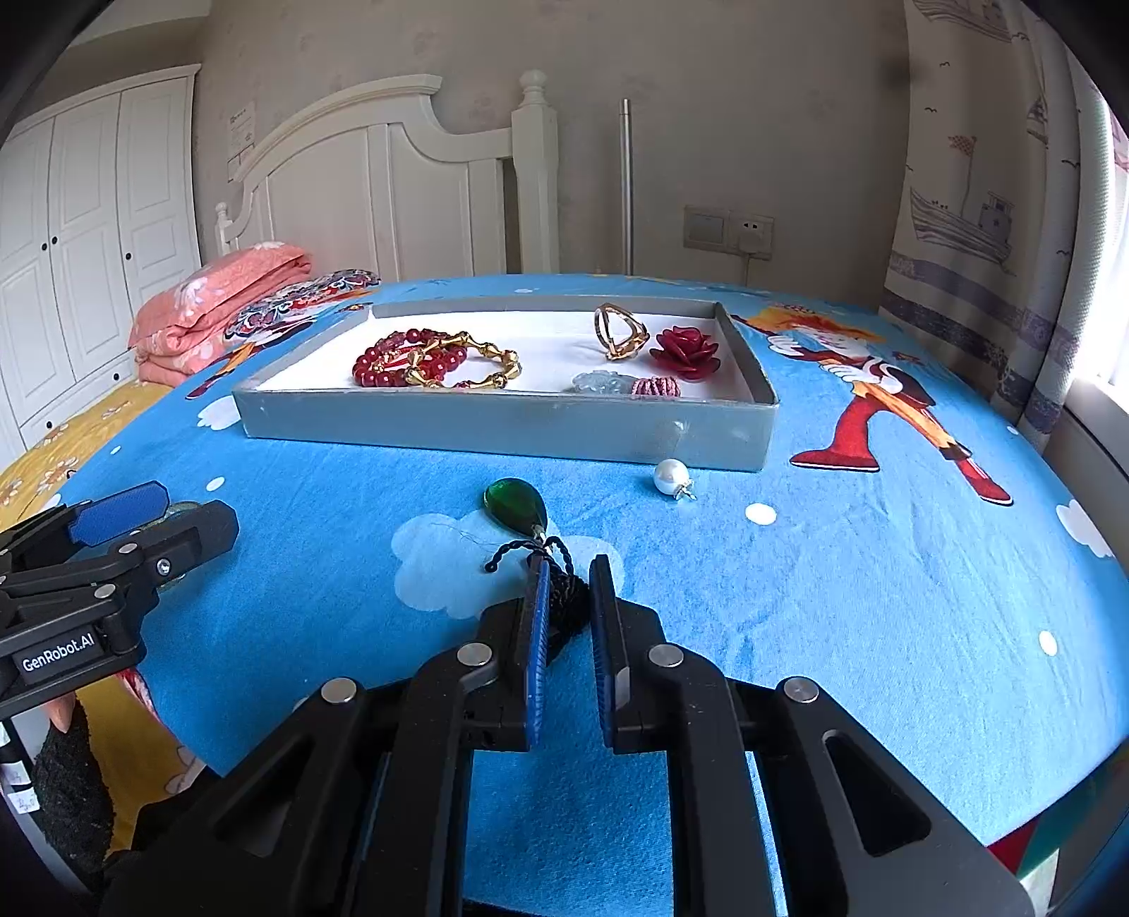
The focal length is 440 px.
Now find how far the shallow grey tray located at (707, 434) is from the blue cartoon cloth located at (903, 555). In centimeters, please. Answer: ~9.6 centimeters
Tell me the width of the jade pendant located at (515, 504) in the real world. In centimeters, please. Answer: ~1.9 centimeters
How far into the scene is the shallow grey tray located at (707, 434), counting from the camera? In centimeters, please. Answer: ~16.8 centimeters
